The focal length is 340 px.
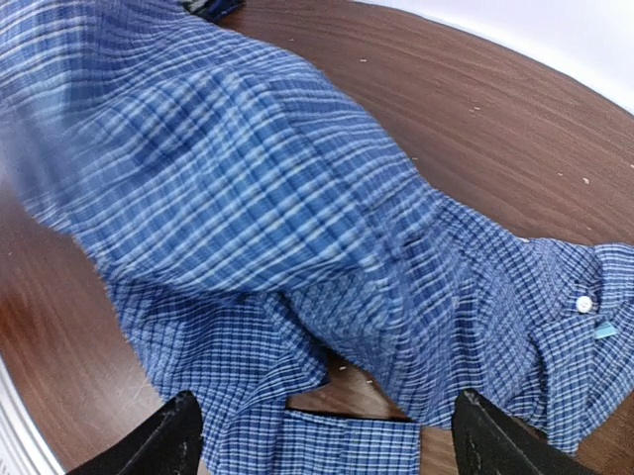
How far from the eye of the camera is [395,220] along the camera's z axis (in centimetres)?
12.3

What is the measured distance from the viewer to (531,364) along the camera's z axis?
0.603 ft

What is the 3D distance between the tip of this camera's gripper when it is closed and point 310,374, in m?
0.121

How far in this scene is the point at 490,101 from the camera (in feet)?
1.019

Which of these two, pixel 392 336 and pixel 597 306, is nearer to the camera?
pixel 392 336

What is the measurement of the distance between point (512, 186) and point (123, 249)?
0.972 feet

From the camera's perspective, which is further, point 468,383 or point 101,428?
point 101,428

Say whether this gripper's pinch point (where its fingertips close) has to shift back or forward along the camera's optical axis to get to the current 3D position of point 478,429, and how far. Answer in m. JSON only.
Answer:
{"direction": "back", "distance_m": 0.019}

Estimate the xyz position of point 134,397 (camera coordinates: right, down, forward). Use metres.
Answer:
(-0.165, 0.142, 0.240)

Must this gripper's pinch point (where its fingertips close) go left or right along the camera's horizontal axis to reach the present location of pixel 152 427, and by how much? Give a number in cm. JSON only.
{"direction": "left", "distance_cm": 4.5}

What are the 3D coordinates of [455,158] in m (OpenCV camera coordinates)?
(0.122, -0.070, 0.287)

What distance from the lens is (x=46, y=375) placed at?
0.842 ft

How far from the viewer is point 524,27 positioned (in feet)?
1.081

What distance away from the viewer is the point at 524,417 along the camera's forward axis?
186 millimetres

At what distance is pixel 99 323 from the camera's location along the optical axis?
27.2 cm

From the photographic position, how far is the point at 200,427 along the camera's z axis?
0.092 meters

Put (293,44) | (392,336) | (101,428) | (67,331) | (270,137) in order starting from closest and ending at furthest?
(270,137), (392,336), (101,428), (67,331), (293,44)

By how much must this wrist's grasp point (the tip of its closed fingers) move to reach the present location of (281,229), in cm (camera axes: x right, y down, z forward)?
(-1.4, -5.7, 1.3)

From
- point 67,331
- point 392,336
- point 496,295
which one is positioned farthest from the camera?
point 67,331

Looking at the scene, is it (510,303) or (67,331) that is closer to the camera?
(510,303)

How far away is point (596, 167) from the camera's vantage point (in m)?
0.262

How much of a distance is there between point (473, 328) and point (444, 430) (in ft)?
0.330

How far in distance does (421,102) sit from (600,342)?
0.922ft

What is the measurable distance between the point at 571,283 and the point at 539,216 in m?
0.072

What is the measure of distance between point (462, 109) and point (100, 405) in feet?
1.512

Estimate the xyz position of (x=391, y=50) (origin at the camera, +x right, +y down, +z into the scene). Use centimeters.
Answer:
(8.5, -22.4, 36.0)

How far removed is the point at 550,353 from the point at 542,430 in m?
0.065
